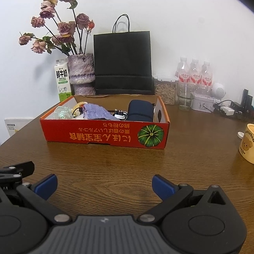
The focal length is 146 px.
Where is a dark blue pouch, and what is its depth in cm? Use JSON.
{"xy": [139, 110], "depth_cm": 38.0}
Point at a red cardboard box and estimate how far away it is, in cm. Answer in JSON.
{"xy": [105, 133], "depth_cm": 34.5}
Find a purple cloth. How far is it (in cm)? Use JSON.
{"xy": [97, 112], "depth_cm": 42.4}
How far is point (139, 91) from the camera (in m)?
0.608
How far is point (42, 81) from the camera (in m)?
0.845
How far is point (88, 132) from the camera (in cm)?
35.4
